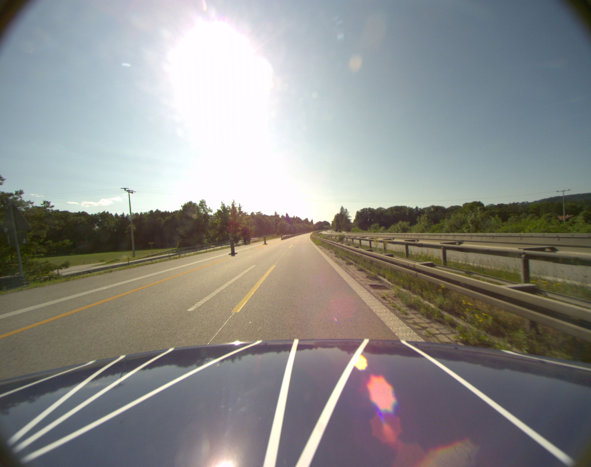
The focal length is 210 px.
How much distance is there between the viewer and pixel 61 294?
6.34 m

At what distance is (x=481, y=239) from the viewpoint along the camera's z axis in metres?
12.8

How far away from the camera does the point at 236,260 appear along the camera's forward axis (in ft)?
43.4

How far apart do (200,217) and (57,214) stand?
5435cm

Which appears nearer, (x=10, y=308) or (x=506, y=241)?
(x=10, y=308)

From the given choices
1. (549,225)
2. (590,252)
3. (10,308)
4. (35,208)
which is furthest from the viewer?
(549,225)

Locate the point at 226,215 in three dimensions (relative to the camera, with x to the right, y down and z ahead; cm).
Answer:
(-1182, -347, 3499)

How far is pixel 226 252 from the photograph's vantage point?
19.0 m

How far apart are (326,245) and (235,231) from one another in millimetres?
20696

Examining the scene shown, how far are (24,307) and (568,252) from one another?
18.5 metres

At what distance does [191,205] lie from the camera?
5906 cm

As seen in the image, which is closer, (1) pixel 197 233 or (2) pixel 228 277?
(2) pixel 228 277

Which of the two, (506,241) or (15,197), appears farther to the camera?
(506,241)

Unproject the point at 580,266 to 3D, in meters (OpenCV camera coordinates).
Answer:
(4.25, 0.46, 3.11)

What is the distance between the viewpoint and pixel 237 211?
128ft

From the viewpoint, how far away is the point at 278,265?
421 inches

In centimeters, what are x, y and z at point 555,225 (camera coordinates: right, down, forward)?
(1950, -77, 1563)

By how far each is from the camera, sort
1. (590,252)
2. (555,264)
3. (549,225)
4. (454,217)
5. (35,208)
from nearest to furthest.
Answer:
1. (555,264)
2. (590,252)
3. (35,208)
4. (549,225)
5. (454,217)

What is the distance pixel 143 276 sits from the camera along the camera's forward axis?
28.3 feet

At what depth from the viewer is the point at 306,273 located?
28.0 feet

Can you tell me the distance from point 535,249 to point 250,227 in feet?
153

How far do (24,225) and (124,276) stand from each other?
334cm

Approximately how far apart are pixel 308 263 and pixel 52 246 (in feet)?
38.7
